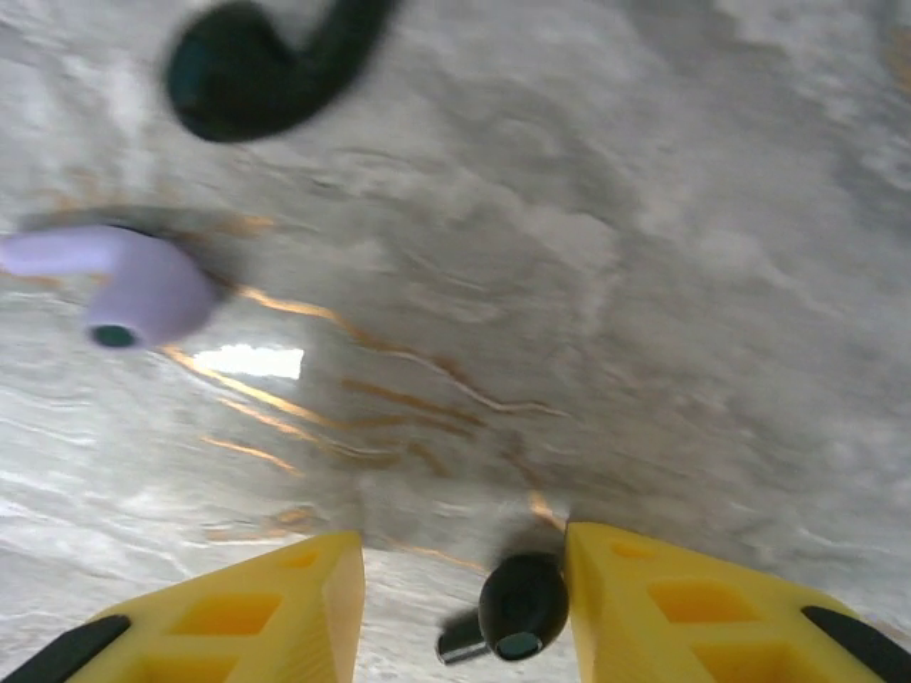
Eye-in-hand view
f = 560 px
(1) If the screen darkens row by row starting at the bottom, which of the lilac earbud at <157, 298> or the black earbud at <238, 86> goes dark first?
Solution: the lilac earbud
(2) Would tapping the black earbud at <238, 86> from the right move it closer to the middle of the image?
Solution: no
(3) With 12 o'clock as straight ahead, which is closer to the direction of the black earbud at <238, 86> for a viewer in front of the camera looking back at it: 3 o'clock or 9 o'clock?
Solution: 3 o'clock
